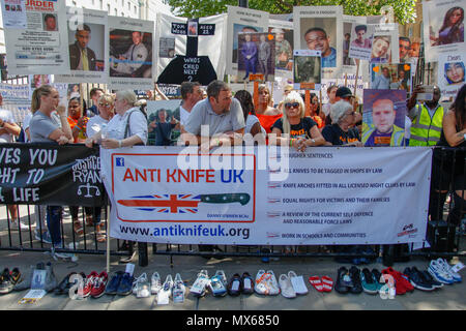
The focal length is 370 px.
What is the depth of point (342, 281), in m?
3.891
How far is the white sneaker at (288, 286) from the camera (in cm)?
385.9
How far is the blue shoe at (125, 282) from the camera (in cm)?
385.6
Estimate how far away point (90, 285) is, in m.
3.868
